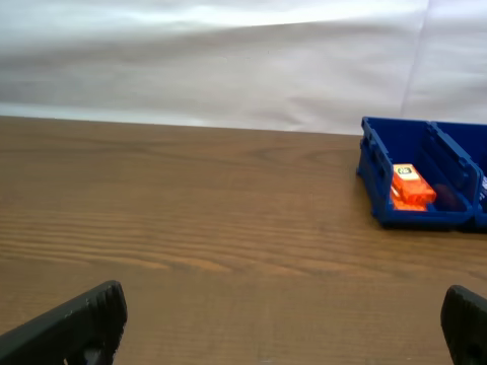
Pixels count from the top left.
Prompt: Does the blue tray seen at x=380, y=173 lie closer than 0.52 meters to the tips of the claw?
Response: yes

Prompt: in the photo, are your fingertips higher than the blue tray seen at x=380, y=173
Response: no

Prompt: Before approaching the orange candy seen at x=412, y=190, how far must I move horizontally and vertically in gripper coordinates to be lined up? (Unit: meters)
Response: right 0.141 / down 0.105

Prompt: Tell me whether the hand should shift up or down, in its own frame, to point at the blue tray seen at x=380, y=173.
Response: down

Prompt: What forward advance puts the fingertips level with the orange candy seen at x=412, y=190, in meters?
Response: 0.279

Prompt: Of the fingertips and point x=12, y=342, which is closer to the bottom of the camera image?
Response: point x=12, y=342

